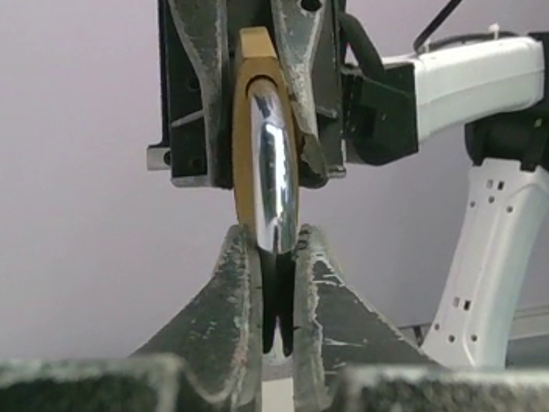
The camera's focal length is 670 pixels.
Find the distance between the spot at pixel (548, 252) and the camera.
I'd estimate 83.2 cm.

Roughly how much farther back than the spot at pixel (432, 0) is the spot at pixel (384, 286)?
12.8 cm behind.

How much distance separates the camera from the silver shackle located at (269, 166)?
Approximately 14.3 cm.

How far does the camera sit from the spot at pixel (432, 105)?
Depth: 42.3 cm.

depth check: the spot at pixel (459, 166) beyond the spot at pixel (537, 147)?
yes

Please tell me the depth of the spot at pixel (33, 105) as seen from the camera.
Approximately 80.0 cm.

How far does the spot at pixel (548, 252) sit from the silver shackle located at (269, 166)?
77.3 cm

